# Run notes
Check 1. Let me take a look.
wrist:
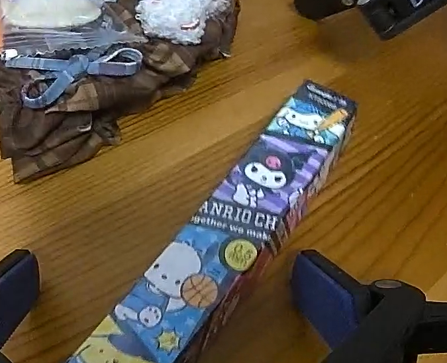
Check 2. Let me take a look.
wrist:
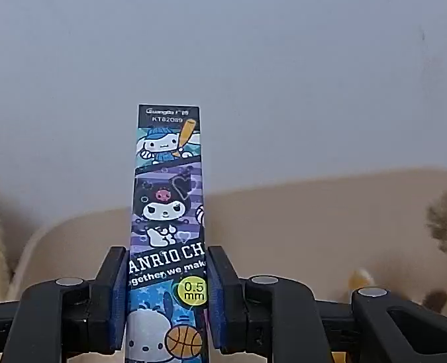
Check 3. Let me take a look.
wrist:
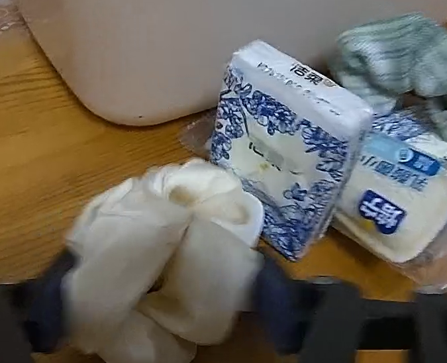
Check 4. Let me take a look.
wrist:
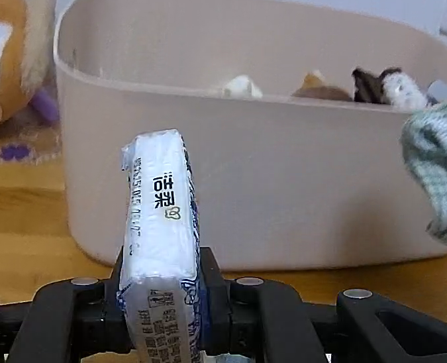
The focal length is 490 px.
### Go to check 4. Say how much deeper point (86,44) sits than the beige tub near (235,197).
110 mm

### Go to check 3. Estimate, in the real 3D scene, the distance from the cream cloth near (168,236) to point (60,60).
132 mm

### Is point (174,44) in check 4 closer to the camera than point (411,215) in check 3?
no

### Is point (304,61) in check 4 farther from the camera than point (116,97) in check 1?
yes

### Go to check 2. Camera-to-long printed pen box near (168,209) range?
146 mm

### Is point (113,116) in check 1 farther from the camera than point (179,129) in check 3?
no

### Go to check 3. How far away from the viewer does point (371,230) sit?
166 mm

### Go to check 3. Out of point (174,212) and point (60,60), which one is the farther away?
point (60,60)

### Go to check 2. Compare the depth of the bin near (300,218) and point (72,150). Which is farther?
point (72,150)

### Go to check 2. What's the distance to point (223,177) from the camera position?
444 mm

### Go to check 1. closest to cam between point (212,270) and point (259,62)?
point (212,270)

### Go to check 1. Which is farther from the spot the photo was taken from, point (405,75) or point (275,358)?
point (405,75)

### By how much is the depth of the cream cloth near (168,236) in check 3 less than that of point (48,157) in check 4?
242 mm

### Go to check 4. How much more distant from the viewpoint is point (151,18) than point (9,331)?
288 mm

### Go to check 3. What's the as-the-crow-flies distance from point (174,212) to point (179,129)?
105 mm

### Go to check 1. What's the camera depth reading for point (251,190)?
157 mm

